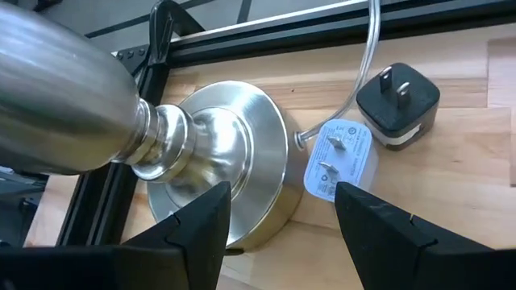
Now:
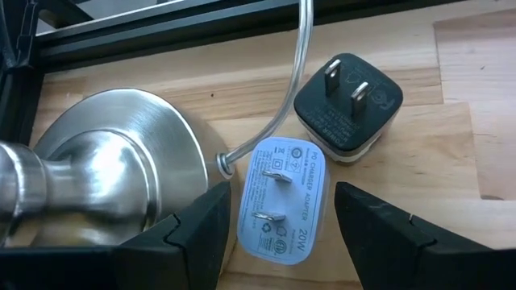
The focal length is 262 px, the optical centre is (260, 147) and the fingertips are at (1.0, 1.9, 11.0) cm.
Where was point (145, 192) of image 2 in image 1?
[244, 153]
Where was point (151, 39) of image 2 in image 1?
[251, 47]
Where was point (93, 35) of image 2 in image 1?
[209, 42]
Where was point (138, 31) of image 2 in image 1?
[242, 41]
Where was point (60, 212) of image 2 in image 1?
[199, 155]
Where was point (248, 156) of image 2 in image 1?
[317, 134]
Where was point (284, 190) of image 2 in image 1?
[340, 154]
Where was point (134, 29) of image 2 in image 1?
[239, 39]
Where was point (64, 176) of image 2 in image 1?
[202, 133]
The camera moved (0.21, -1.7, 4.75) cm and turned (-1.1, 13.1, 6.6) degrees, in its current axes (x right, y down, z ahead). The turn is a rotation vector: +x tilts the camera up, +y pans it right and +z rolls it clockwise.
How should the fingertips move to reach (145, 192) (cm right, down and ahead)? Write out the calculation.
Same point in image 1: (244, 153)
Lens distortion: small
Corrected for the turn = (244, 153) rotated by (1.1, -13.1, -6.6) degrees = (183, 154)
Disparity in x = 183 - 145 = 38 px
Pixels from centre = 183 - 260 = -77 px
Depth = (focal length · move right - pixels from centre · move ahead) / disparity = (262 · 0.21 - (-77) · 4.75) / 38 = (55.02 - (-365.75)) / 38 = 420.77 / 38 = 11.1 cm
Right of the camera = (x - centre x) · depth / focal length = (145 - 260) · 11.1 / 262 = -4.9 cm
Down from the camera = (y - centre y) · depth / focal length = (192 - 147) · 11.1 / 262 = 1.9 cm
Offset = (right, down, depth) - fingertips = (-4.9, 1.9, 11.1) - (1.0, 1.9, 11.0) = (-5.9, 0.0, 0.1) cm
If I closed now, would that point be between the fingertips? no
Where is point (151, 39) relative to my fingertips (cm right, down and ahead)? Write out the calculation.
Same point in image 1: (251, 47)
Lens distortion: small
Corrected for the turn = (251, 47) rotated by (1.1, -13.1, -6.6) degrees = (177, 42)
Disparity in x = 177 - 151 = 26 px
Pixels from centre = 177 - 260 = -83 px
Depth = (focal length · move right - pixels from centre · move ahead) / disparity = (262 · 0.21 - (-83) · 4.75) / 26 = (55.02 - (-394.25)) / 26 = 449.27 / 26 = 17.3 cm
Right of the camera = (x - centre x) · depth / focal length = (151 - 260) · 17.3 / 262 = -7.2 cm
Down from the camera = (y - centre y) · depth / focal length = (39 - 147) · 17.3 / 262 = -7.1 cm
Offset = (right, down, depth) - fingertips = (-7.2, -7.1, 17.3) - (1.0, 1.9, 11.0) = (-8.2, -9.0, 6.3) cm
If I closed now, would that point be between the fingertips? no
